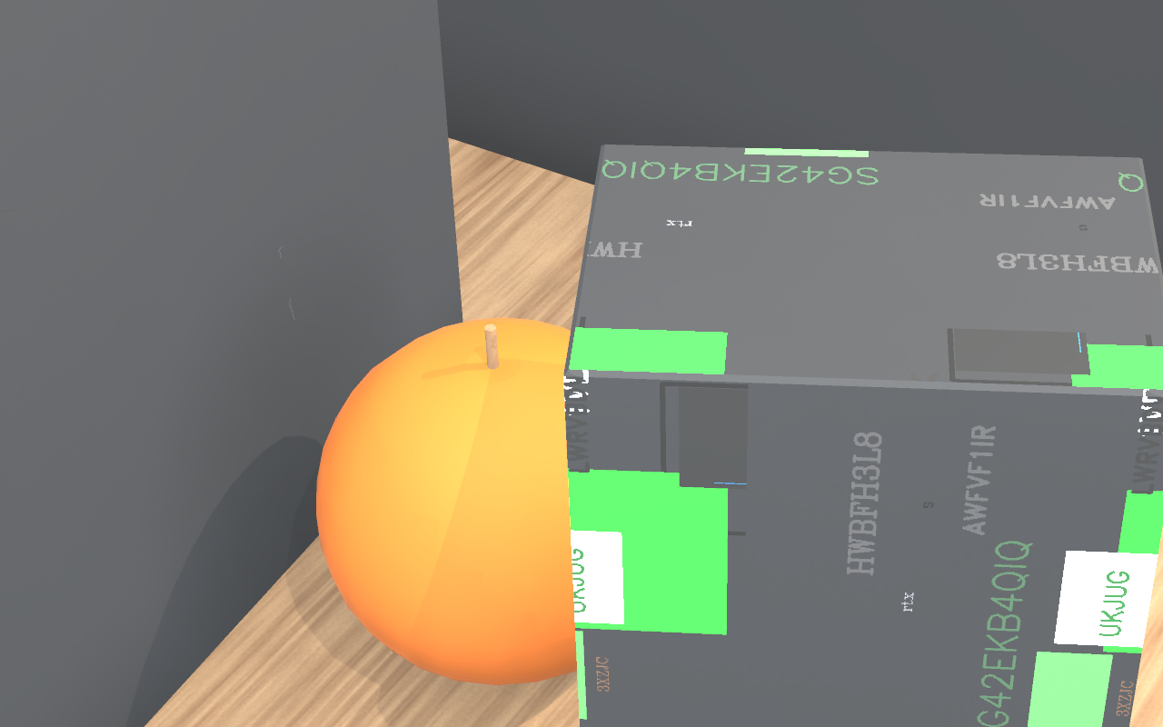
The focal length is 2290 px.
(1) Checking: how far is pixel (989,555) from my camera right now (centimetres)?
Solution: 36.2
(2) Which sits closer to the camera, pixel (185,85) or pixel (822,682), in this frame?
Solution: pixel (822,682)
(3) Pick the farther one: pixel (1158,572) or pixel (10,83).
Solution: pixel (1158,572)
